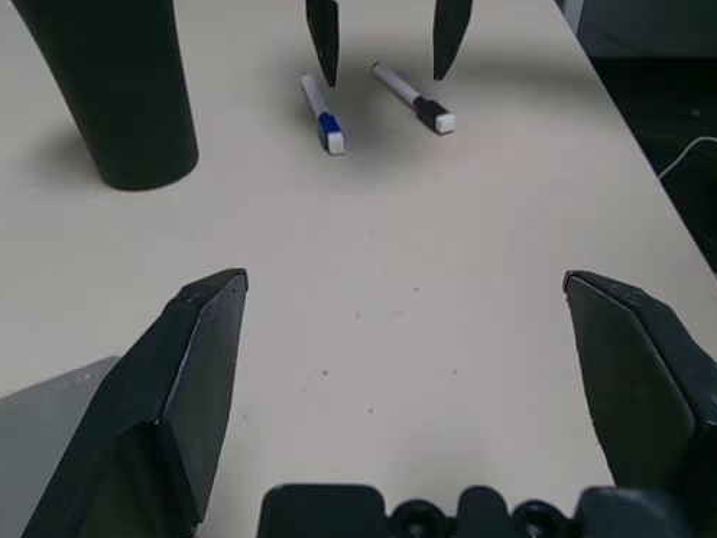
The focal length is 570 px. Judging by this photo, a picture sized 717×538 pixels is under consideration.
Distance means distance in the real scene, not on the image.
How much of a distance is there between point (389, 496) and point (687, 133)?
2037 mm

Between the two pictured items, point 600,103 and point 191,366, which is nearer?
point 191,366

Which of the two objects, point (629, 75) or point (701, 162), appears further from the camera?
point (629, 75)

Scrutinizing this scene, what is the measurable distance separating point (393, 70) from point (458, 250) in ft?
0.721

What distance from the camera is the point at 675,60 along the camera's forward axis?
2.121 metres

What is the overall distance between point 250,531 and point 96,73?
222mm

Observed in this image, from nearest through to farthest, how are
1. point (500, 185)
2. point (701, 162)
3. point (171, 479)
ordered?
point (171, 479), point (500, 185), point (701, 162)

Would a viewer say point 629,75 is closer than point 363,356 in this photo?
No

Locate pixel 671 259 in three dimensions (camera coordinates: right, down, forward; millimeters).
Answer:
(147, -5, 265)

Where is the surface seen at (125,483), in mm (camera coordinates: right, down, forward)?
(-31, 29, 77)

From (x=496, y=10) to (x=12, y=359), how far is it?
0.491 m

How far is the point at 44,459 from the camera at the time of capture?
0.177 meters

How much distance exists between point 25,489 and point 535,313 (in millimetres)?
196

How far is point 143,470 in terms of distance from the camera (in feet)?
0.266

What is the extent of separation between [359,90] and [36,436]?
0.315 m

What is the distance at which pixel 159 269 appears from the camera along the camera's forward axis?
0.279 metres

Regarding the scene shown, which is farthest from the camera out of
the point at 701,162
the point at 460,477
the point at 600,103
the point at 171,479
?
the point at 701,162

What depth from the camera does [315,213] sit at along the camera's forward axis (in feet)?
1.007

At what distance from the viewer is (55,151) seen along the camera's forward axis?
14.59 inches

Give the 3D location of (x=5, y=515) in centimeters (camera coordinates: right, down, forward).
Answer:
(-10.1, 7.1, 16.5)

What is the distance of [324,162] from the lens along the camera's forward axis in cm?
34.4

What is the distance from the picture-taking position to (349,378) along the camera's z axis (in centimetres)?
22.5

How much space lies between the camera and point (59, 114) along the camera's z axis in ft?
1.337
